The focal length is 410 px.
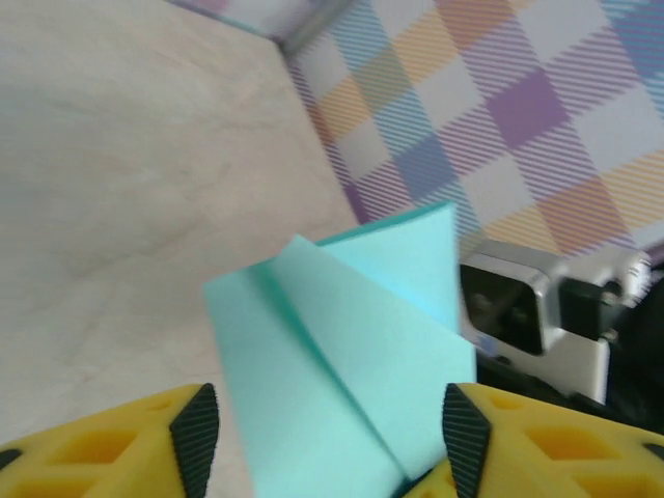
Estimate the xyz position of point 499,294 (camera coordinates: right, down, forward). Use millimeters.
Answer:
(77, 19, 179)

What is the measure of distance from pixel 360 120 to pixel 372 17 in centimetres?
17.6

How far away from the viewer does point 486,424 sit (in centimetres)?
7.0

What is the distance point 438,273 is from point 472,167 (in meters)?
0.571

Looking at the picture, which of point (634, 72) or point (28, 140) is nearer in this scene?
point (28, 140)

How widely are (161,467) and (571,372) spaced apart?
0.632 ft

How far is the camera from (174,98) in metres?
0.484

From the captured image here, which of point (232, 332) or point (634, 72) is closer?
point (232, 332)

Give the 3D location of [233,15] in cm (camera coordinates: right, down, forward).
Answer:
(-15.0, -38.3, 65.7)

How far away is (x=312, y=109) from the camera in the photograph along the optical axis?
80.4 cm

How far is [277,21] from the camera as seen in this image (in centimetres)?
72.1

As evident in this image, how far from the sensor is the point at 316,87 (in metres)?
0.791

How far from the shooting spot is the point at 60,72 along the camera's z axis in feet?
1.251

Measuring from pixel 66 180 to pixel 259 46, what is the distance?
45.8cm

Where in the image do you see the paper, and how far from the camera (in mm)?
(342,363), 133 mm

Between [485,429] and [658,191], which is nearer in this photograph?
[485,429]

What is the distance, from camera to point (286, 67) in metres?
0.730

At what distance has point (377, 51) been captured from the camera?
28.16 inches
